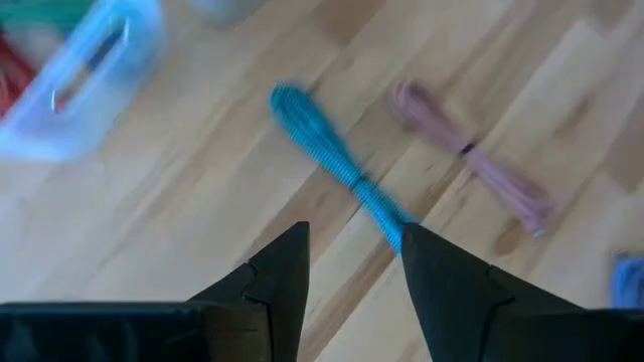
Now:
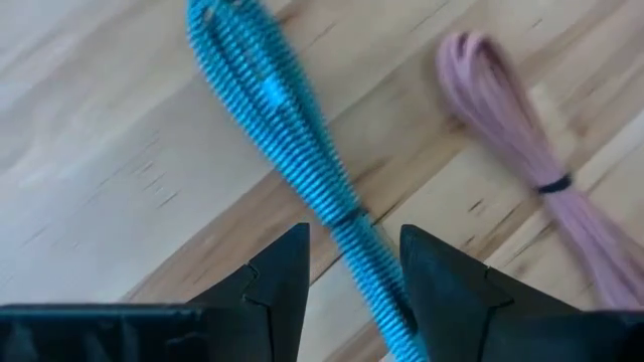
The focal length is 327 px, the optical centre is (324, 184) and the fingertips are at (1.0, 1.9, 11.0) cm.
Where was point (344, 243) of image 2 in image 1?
[361, 195]
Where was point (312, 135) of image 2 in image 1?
[334, 144]
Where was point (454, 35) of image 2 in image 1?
[397, 82]
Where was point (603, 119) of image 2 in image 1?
[491, 110]
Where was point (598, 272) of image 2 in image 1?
[507, 199]
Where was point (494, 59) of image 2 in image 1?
[417, 92]
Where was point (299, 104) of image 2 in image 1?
[325, 130]
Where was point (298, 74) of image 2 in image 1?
[323, 116]
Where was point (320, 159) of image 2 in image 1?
[342, 154]
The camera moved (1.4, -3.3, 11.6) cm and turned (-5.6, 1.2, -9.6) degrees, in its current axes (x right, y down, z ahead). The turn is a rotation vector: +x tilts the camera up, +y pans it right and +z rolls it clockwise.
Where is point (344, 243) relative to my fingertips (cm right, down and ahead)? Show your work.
Same point in image 1: (361, 195)
Lens distortion: small
Corrected for the turn = (361, 195) rotated by (5.6, -1.2, 9.6) degrees = (354, 169)
Disparity in y = 169 − 243 = -74 px
Pixels from centre = 169 − 184 = -15 px
Depth = (focal length × move down − pixels from centre × move ahead) / disparity = (327 × (-3.3) − (-15) × 11.6) / (-74) = (-1079.1 − (-174)) / (-74) = -905.1 / (-74) = 12.2 cm
Right of the camera = (x − centre x) × depth / focal length = (344 − 324) × 12.2 / 327 = 0.7 cm
Down from the camera = (y − centre y) × depth / focal length = (243 − 184) × 12.2 / 327 = 2.2 cm
From the fingertips = (right, down, depth) − fingertips = (0.7, 2.2, 12.2) − (1.0, 1.9, 11.0) = (-0.3, 0.3, 1.2) cm
Between the fingers? maybe
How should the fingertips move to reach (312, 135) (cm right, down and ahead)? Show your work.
Same point in image 1: (334, 144)
Lens distortion: small
Corrected for the turn = (334, 144) rotated by (5.6, -1.2, 9.6) degrees = (337, 113)
Disparity in x = 337 − 312 = 25 px
Pixels from centre = 337 − 324 = 13 px
Depth = (focal length × move right − pixels from centre × move ahead) / disparity = (327 × 1.4 − 13 × 11.6) / 25 = (457.8 − 150.8) / 25 = 307 / 25 = 12.3 cm
Right of the camera = (x − centre x) × depth / focal length = (312 − 324) × 12.3 / 327 = -0.5 cm
Down from the camera = (y − centre y) × depth / focal length = (135 − 184) × 12.3 / 327 = -1.8 cm
From the fingertips = (right, down, depth) − fingertips = (-0.5, -1.8, 12.3) − (1.0, 1.9, 11.0) = (-1.5, -3.7, 1.3) cm
Between the fingers? no
